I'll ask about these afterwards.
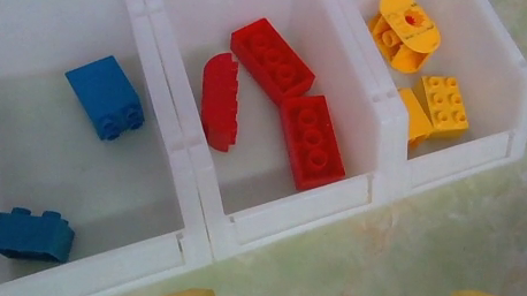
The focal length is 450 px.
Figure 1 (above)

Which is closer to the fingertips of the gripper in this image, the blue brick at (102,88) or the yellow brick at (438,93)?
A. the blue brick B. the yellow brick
A
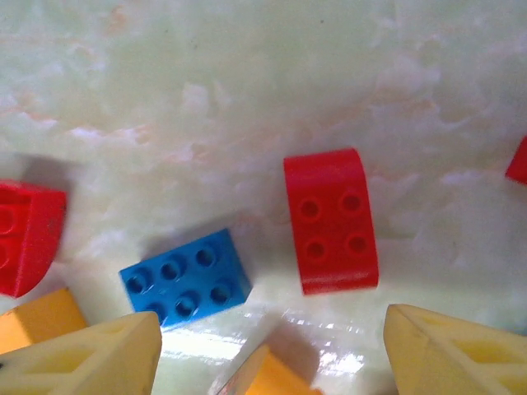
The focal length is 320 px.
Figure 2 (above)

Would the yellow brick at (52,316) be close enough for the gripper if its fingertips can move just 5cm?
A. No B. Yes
A
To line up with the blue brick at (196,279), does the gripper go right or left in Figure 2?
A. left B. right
A
